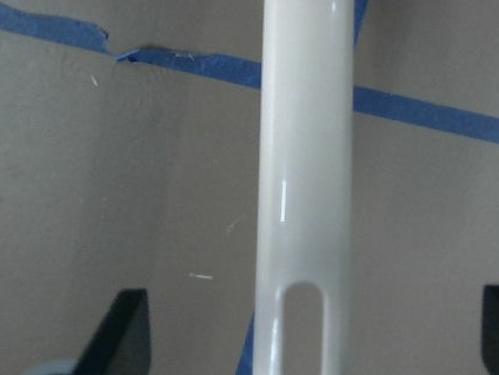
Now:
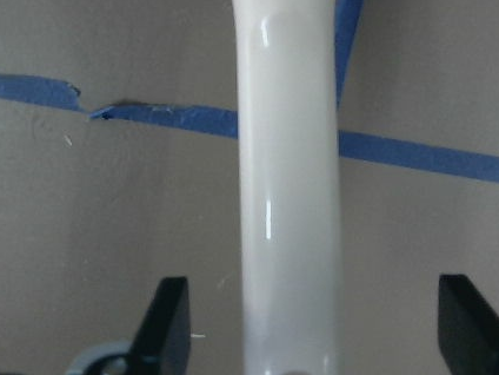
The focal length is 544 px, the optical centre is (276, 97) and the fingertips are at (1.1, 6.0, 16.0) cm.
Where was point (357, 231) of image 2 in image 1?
[362, 183]
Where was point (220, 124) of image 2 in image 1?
[238, 73]
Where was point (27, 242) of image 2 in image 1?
[50, 178]
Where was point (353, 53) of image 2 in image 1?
[368, 11]
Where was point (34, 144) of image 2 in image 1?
[62, 83]
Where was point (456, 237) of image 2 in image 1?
[455, 194]
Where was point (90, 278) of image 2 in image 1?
[107, 216]
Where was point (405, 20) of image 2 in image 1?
out of view
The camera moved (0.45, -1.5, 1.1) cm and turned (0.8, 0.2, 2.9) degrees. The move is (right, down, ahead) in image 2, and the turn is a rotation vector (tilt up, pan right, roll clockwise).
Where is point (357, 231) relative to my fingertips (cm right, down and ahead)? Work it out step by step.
Match in image 1: (362, 183)
Lens distortion: small
Corrected for the turn = (362, 183) rotated by (-0.8, -0.2, -2.9) degrees = (365, 186)
Parallax in y = 186 - 231 = -45 px
Pixels from centre = 186 - 97 = 89 px
Depth = (focal length * move down - pixels from centre * move ahead) / parallax = (544 * (-1.5) - 89 * 1.1) / (-45) = (-816 - 97.9) / (-45) = -913.9 / (-45) = 20.3 cm
Right of the camera = (x - centre x) * depth / focal length = (357 - 276) * 20.3 / 544 = 3.0 cm
Down from the camera = (y - centre y) * depth / focal length = (231 - 97) * 20.3 / 544 = 5.0 cm
Offset = (right, down, depth) - fingertips = (3.0, 5.0, 20.3) - (1.1, 6.0, 16.0) = (1.9, -1.0, 4.3) cm
Would the fingertips close on that exact spot? no
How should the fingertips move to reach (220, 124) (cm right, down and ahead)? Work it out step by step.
Match in image 1: (238, 73)
Lens distortion: small
Corrected for the turn = (238, 73) rotated by (-0.8, -0.2, -2.9) degrees = (235, 83)
Parallax in y = 83 - 124 = -41 px
Pixels from centre = 83 - 97 = -14 px
Depth = (focal length * move down - pixels from centre * move ahead) / parallax = (544 * (-1.5) - (-14) * 1.1) / (-41) = (-816 - (-15.4)) / (-41) = -800.6 / (-41) = 19.5 cm
Right of the camera = (x - centre x) * depth / focal length = (220 - 276) * 19.5 / 544 = -2.0 cm
Down from the camera = (y - centre y) * depth / focal length = (124 - 97) * 19.5 / 544 = 1.0 cm
Offset = (right, down, depth) - fingertips = (-2.0, 1.0, 19.5) - (1.1, 6.0, 16.0) = (-3.1, -5.0, 3.5) cm
Would the fingertips close on that exact spot? no
